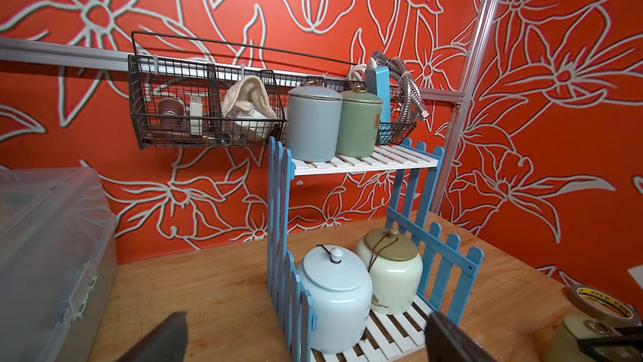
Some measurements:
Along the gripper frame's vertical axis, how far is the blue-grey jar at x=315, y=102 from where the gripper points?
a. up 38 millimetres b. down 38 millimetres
a. up 38 millimetres
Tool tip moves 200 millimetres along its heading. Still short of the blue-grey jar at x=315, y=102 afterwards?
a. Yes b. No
a. Yes
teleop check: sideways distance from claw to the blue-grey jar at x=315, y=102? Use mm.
right 15 millimetres
